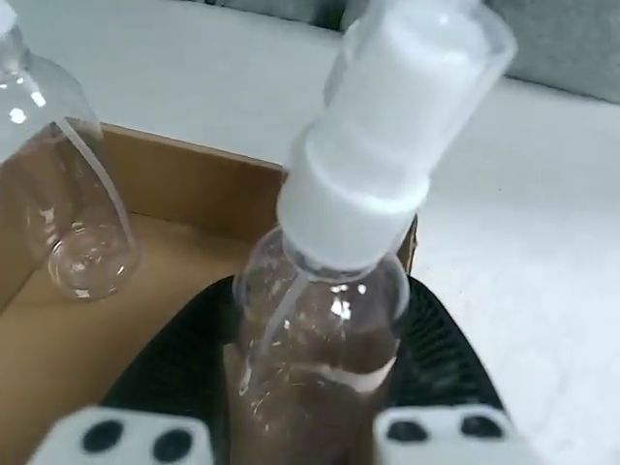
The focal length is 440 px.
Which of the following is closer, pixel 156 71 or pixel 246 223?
pixel 246 223

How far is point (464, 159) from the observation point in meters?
0.279

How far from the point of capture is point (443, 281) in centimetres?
22.0

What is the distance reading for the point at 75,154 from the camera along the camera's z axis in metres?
0.153

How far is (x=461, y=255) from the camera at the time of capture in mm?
231

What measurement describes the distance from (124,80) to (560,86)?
305mm

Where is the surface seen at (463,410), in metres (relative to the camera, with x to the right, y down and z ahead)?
(0.026, 0.033, 0.080)

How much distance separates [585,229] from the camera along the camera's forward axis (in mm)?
251

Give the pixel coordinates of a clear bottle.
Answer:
(324, 309)

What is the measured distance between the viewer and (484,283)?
0.726 ft

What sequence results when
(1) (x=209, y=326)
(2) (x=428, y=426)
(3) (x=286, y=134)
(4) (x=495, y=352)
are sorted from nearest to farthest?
(2) (x=428, y=426), (1) (x=209, y=326), (4) (x=495, y=352), (3) (x=286, y=134)

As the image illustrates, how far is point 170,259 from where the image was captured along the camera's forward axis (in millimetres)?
208

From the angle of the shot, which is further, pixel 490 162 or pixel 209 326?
pixel 490 162

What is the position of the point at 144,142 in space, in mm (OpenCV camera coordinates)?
(-72, -37, 180)

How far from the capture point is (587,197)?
0.878ft

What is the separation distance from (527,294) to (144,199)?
193 millimetres

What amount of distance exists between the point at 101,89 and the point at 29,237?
14.1 cm

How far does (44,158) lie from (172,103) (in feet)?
0.471
